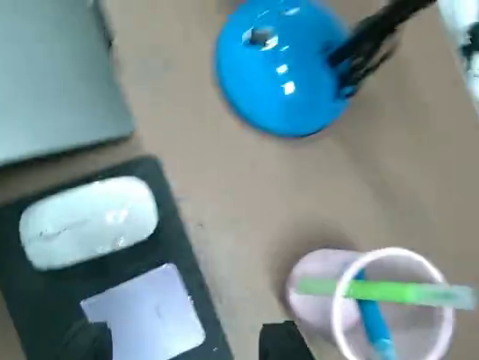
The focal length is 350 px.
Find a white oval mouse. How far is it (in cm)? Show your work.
Location: (89, 222)
Edges: (21, 243), (154, 200)
Size in the image = √((154 − 21)² + (243 − 200)²) = 140 px
Physical size ≈ 10.7 cm
Depth = focal length × physical size ÷ size in the image = 350 × 10.7 ÷ 140 = 26.7 cm
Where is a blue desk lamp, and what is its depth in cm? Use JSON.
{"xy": [284, 68], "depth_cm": 30.5}
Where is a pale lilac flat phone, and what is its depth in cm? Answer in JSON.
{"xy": [148, 321], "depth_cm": 28.9}
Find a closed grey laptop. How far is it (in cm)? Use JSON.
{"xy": [7, 81], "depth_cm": 23.3}
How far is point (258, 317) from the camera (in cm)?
30.6
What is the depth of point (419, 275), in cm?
24.7
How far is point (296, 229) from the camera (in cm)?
31.3
